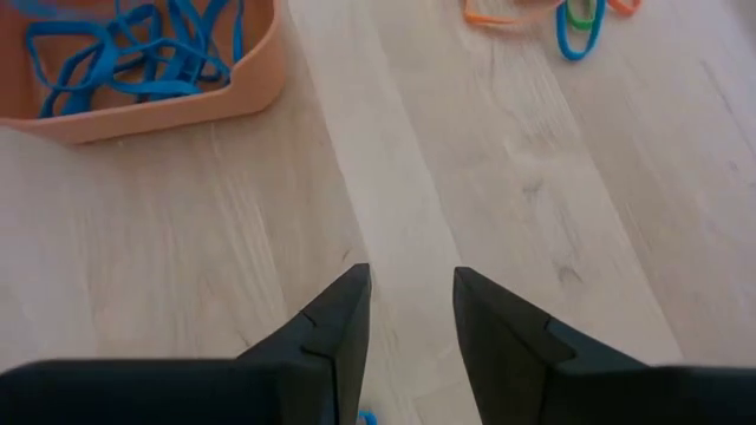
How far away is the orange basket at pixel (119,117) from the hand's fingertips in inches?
Measured from the fingertips, the orange basket is 6.4 in away.
